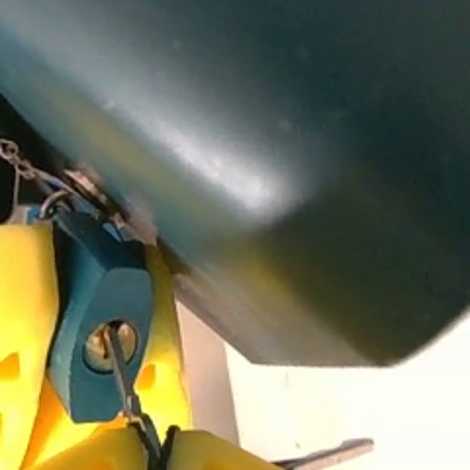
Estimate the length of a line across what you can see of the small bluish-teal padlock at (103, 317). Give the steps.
Real span ≈ 1.3 cm
Opposite edges: (61, 316), (151, 320)
Apparent span = √((151 - 61)² + (320 - 316)²) = 90 px
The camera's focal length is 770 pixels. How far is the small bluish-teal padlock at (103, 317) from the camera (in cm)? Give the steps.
Distance = focal length · real span / apparent span = 770 · 1.3 / 90 = 11.1 cm
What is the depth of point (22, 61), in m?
0.06
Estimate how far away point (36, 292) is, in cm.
11.0
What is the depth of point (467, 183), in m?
0.04
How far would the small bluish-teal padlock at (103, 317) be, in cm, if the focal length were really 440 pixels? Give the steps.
Distance = focal length · real span / apparent span = 440 · 1.3 / 90 = 6.4 cm
